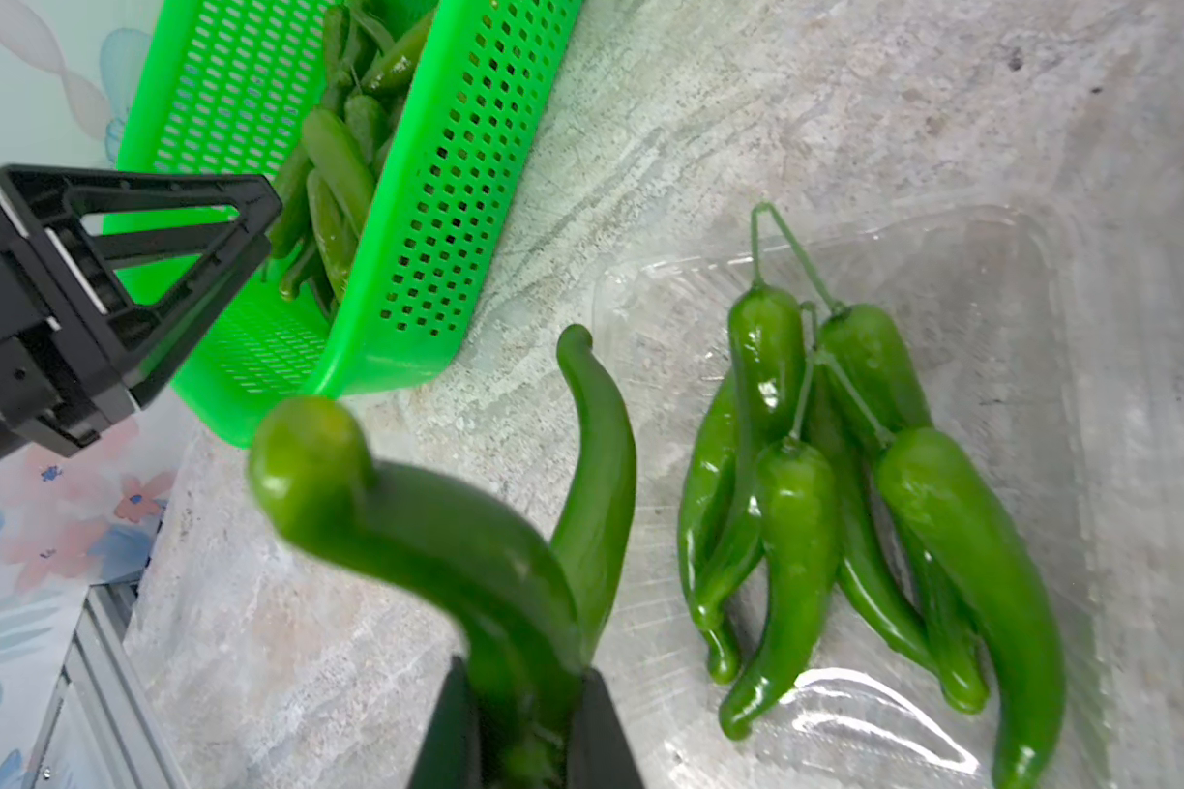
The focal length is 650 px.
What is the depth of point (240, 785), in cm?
37.6
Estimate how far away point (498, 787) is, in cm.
8.5
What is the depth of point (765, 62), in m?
0.259
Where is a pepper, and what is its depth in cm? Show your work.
Position in the image: (933, 486)
Endpoints: (919, 428), (1049, 762)
Size in pixels = √((1049 - 919)² + (762 - 428)²) = 358 px
Physical size ≈ 8.7 cm
Distance from the camera = focal length · physical size / size in pixels = 650 · 8.7 / 358 = 15.8 cm
